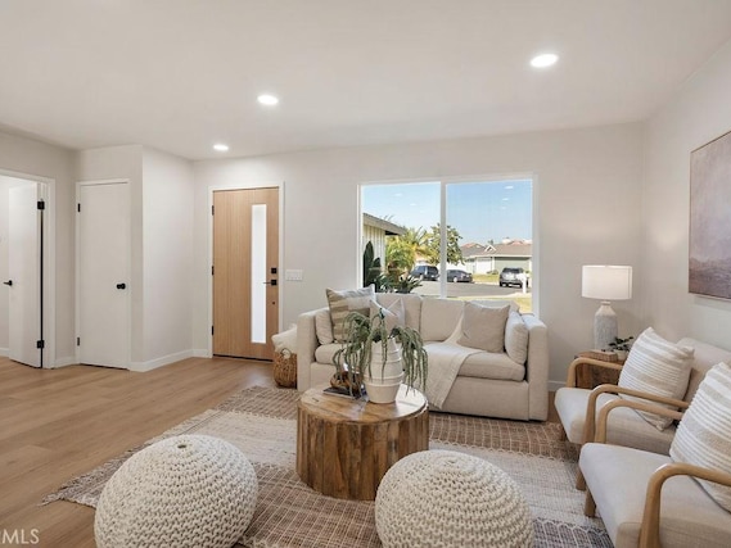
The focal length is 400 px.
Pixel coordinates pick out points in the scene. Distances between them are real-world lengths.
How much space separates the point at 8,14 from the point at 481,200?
3.79 m

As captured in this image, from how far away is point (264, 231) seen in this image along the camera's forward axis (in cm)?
483

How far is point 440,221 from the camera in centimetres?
433

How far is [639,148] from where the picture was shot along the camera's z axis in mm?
3677

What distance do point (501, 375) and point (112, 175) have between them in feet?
14.9

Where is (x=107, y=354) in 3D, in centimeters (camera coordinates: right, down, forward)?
(-295, 92, 453)

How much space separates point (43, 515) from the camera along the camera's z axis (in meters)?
1.86

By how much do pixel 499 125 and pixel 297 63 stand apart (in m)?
2.03

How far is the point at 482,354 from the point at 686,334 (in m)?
1.39

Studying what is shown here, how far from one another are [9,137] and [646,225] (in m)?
6.19

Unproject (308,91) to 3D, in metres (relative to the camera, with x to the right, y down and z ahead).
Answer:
(-0.43, -1.37, 3.01)

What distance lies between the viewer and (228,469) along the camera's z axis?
5.51 ft

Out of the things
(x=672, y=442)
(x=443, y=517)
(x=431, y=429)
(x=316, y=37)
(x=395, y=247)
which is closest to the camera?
(x=443, y=517)

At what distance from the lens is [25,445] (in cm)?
255

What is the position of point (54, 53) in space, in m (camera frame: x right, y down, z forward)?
(-1.92, -1.37, 2.45)

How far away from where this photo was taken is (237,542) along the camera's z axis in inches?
67.1

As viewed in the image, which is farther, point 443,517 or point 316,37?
point 316,37

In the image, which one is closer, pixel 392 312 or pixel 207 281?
pixel 392 312

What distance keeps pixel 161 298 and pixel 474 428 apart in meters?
3.67

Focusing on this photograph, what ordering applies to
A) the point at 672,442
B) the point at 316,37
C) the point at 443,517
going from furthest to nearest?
the point at 316,37 > the point at 672,442 > the point at 443,517

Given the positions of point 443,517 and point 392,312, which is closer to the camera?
point 443,517

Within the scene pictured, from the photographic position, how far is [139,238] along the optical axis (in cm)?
437

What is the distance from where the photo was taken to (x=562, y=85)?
2885 millimetres
